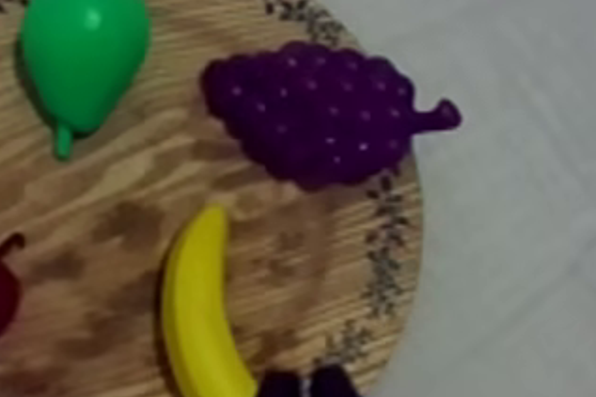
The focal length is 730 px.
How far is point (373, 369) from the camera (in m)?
0.39
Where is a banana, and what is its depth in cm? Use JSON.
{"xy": [200, 322], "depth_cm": 35.5}
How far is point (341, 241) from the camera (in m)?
0.41
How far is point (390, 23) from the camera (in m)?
0.46
